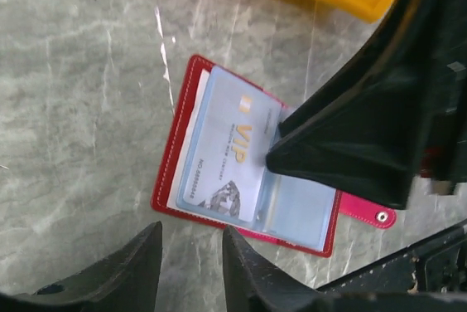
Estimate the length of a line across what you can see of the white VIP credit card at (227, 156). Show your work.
Physical size ≈ 9.5 cm
Edges: (213, 216), (246, 83)
Size in pixels = sqrt((246 - 213)^2 + (216 - 83)^2) = 137 px
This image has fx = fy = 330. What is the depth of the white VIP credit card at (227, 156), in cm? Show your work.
Distance = focal length * physical size / size in pixels = 330 * 9.5 / 137 = 22.9 cm
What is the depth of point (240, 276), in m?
0.089
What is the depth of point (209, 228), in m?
0.214
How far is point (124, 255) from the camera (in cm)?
10.4
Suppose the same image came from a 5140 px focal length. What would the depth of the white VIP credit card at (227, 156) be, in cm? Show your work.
Distance = focal length * physical size / size in pixels = 5140 * 9.5 / 137 = 356.4 cm
